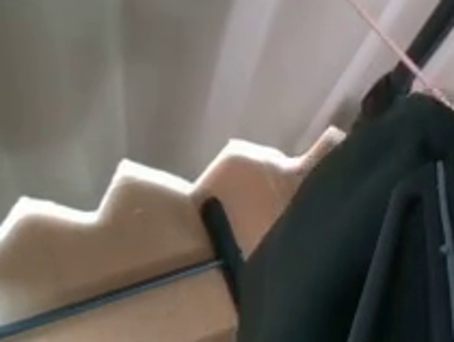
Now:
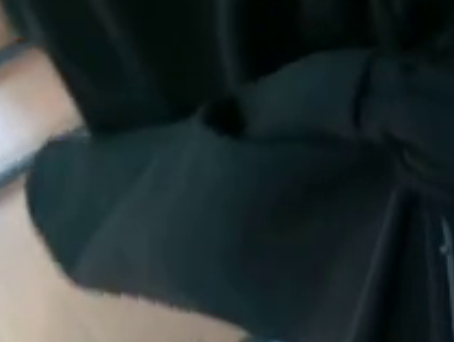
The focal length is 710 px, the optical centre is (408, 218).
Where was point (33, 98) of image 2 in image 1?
out of view
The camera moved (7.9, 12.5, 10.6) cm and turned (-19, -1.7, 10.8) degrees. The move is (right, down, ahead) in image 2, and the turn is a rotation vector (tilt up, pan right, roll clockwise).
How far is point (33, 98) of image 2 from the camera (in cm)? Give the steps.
Match in image 1: out of view, so can't triangulate
Depth by eye ≈ 112.2 cm
